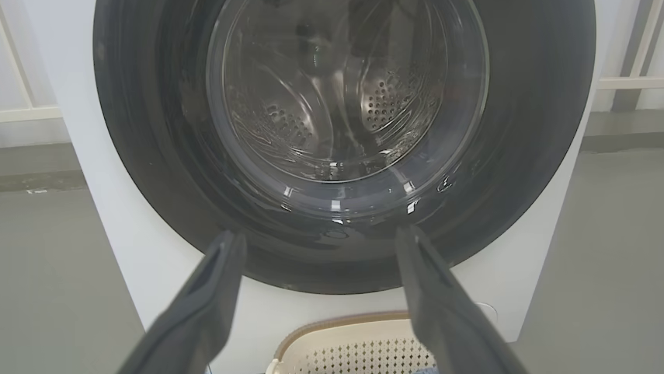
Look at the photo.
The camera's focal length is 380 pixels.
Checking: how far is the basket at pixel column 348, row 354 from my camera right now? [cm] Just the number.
56.5
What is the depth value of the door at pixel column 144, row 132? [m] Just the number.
0.366
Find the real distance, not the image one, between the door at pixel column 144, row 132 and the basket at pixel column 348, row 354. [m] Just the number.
0.408
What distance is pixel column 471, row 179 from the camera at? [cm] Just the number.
43.3
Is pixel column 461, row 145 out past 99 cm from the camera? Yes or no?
No.
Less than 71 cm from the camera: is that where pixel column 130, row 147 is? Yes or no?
Yes.
